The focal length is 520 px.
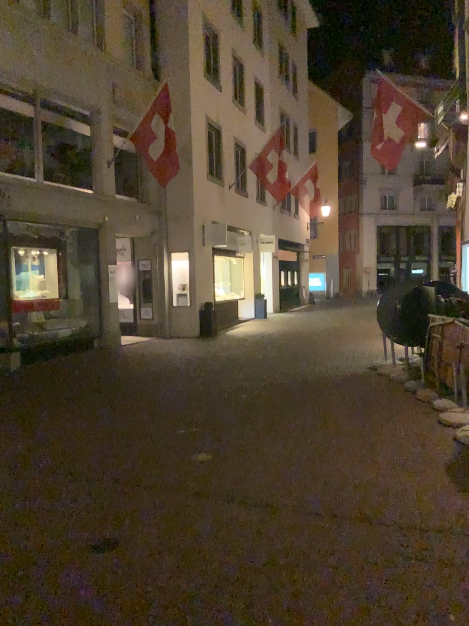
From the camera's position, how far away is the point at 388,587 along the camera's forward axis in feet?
7.92

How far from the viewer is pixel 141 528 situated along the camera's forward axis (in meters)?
3.21

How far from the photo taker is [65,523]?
11.1ft

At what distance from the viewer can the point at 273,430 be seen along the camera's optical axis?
4852 mm

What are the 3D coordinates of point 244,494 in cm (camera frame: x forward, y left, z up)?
(355, -7, -128)

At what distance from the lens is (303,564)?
2.66 m

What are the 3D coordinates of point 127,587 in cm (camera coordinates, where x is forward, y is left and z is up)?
(263, 54, -141)

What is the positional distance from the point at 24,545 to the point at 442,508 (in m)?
2.50

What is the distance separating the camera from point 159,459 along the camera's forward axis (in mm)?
4379

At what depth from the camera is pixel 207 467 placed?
411 centimetres

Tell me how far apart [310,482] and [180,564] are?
120 centimetres

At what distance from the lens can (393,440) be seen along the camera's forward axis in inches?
169

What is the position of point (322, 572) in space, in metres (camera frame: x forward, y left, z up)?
(2.58, -0.44, -1.31)

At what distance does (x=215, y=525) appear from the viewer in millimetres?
3146
